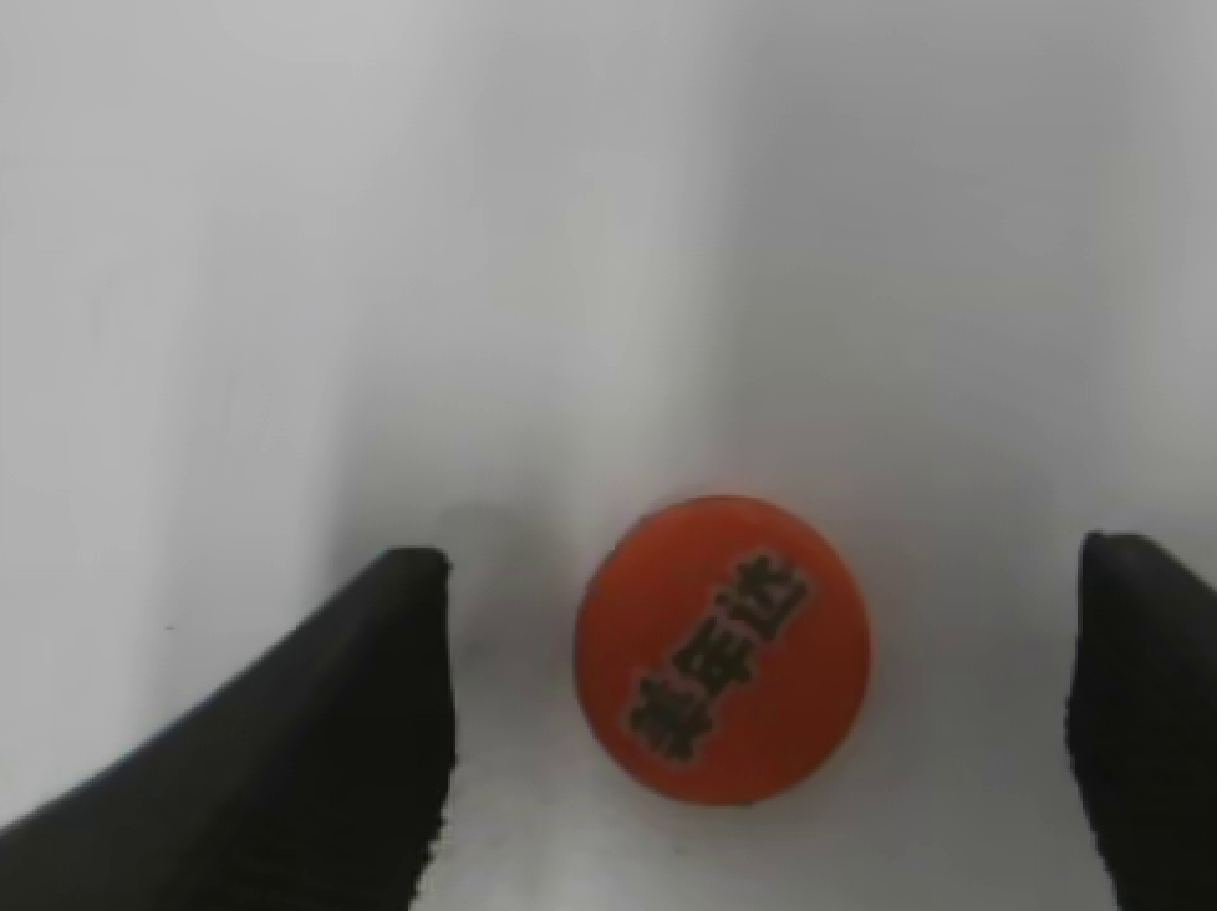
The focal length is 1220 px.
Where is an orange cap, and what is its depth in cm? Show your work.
Location: (720, 635)
Endpoints: (722, 499), (722, 802)
Span in the image = 802 − 499 = 303 px
Actual span ≈ 3.0 cm
Depth = focal length × actual span / span in the image = 1220 × 3.0 / 303 = 12.1 cm
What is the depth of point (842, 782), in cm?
12.8
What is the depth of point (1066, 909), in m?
0.128
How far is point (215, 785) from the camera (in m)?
0.078
